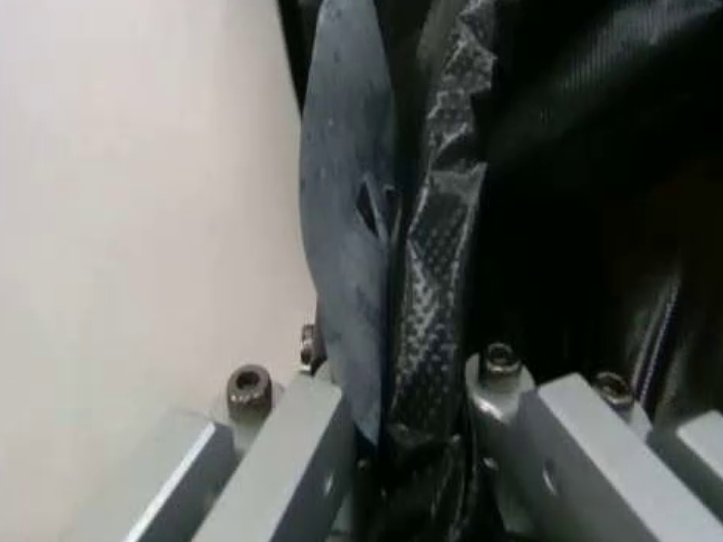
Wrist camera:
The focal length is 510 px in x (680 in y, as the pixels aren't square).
the spot at pixel (x=245, y=106) range from camera - 39.6 cm.
depth of the spot at pixel (x=198, y=223) - 41.0 cm.
the spot at pixel (x=228, y=206) compared to the spot at pixel (x=22, y=94), nearer - The spot at pixel (x=22, y=94).
